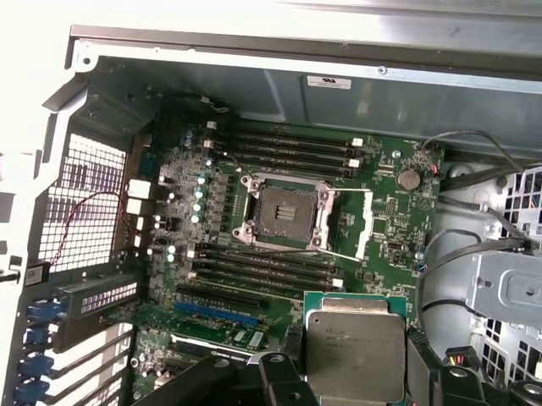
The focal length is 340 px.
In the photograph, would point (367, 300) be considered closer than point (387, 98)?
Yes

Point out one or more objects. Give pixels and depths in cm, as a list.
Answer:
- motherboard (381,211): 32.0 cm
- cpu (356,350): 13.7 cm

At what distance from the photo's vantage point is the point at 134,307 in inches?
12.70

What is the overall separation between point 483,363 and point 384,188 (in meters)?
0.18

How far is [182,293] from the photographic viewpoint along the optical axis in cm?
34.5

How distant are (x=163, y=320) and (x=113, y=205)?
12.0 cm

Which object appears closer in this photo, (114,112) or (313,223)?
(114,112)

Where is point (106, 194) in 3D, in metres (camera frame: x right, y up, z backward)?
(-0.151, 0.014, -0.309)

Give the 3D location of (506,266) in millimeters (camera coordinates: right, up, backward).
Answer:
(166, -40, -232)

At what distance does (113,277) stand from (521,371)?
351mm

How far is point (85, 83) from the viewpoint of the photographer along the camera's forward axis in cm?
23.1

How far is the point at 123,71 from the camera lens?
0.25 meters

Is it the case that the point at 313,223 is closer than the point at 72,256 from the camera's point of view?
No

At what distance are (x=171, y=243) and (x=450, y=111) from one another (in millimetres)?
283

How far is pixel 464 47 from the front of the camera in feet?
1.07

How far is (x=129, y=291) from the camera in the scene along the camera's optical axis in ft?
1.10

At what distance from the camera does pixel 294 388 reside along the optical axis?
0.292 feet

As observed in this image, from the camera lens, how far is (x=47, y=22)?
0.41 m
